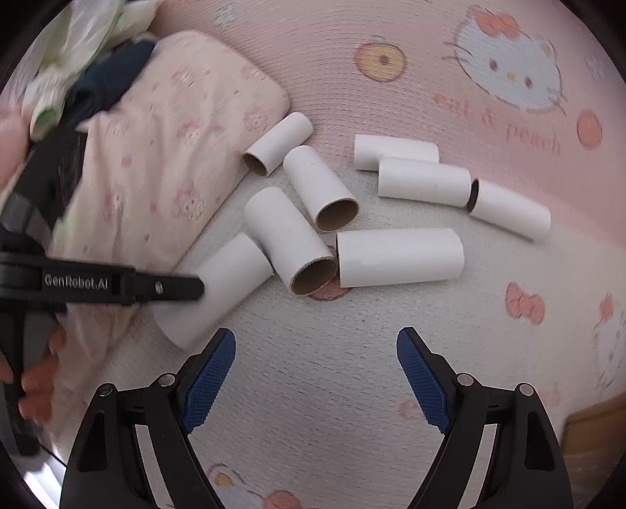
Looking at the pink cartoon-cat cover at [489, 129] and the point at [146, 93], the camera sits closer to the point at [146, 93].
The distance from the camera to the point at [366, 383] is 15.4 centimetres.
The point at [366, 390] and the pink pillow at [176, 156] sit about 28.8 centimetres from each other.
